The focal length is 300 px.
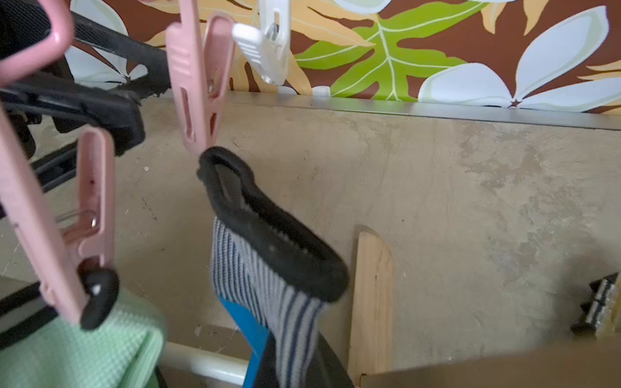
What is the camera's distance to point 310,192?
296 mm

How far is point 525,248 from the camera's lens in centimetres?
27.9

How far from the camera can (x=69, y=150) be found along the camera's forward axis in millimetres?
96

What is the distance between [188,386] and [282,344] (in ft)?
0.64

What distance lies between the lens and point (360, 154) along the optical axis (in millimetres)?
319

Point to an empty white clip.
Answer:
(271, 20)

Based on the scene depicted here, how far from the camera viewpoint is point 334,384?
0.232 ft

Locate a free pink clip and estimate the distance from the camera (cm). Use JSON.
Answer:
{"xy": [198, 79], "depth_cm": 10.5}

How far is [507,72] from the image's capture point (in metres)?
0.34

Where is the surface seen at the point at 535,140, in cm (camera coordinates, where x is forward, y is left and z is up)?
(33.5, -23.9, 5.5)

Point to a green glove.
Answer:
(49, 363)

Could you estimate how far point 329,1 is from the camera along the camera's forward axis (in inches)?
11.13

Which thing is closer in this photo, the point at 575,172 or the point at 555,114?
the point at 575,172

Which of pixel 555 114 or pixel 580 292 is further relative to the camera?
pixel 555 114

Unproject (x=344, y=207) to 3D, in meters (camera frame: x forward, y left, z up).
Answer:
(0.290, -0.031, -0.011)

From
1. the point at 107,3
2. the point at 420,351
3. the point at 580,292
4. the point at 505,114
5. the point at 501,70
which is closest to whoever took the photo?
the point at 420,351

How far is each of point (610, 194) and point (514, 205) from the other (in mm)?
95

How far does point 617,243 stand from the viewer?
28.6 cm

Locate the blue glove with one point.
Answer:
(269, 281)

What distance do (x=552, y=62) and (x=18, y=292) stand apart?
45.3cm

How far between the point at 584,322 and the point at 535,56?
240 mm
